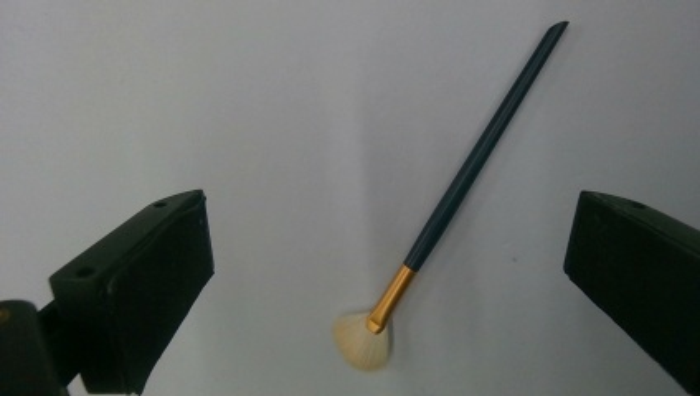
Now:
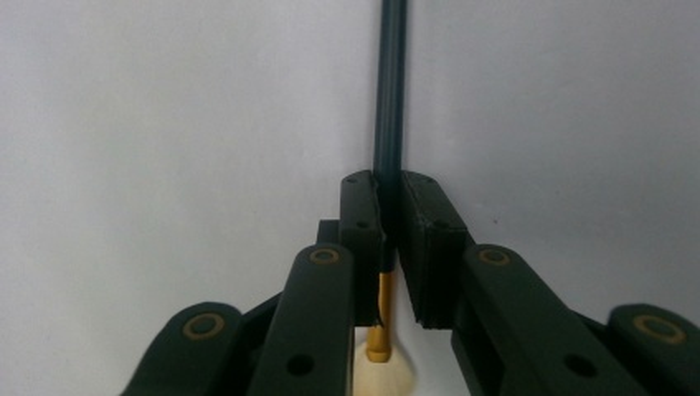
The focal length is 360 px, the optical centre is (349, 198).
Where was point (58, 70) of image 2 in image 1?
[252, 98]
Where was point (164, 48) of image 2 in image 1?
[321, 99]
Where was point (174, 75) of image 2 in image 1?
[322, 115]
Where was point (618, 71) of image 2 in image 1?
[615, 175]
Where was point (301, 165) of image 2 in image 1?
[386, 190]
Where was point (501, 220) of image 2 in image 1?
[518, 261]
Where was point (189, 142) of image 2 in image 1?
[316, 159]
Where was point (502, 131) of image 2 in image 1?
[530, 197]
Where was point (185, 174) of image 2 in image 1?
[307, 178]
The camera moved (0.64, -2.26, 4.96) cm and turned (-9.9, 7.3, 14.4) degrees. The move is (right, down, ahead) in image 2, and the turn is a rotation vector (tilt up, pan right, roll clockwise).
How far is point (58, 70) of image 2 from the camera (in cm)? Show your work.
In image 1: (252, 98)
Lens distortion: small
Without the rotation = (252, 98) rotated by (9.9, -7.3, -14.4) degrees = (160, 58)
Shift in x = 160 - 58 = 102 px
Pixels from centre = 160 - 349 = -189 px
Depth = (focal length * move right - pixels from centre * move ahead) / shift = (360 * 0.64 - (-189) * 4.96) / 102 = (230.4 - (-937.44)) / 102 = 1167.84 / 102 = 11.4 cm
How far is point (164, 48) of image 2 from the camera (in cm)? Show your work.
In image 1: (321, 99)
Lens distortion: small
Without the rotation = (321, 99) rotated by (9.9, -7.3, -14.4) degrees = (237, 43)
Shift in x = 237 - 164 = 73 px
Pixels from centre = 237 - 349 = -112 px
Depth = (focal length * move right - pixels from centre * move ahead) / shift = (360 * 0.64 - (-112) * 4.96) / 73 = (230.4 - (-555.52)) / 73 = 785.92 / 73 = 10.8 cm
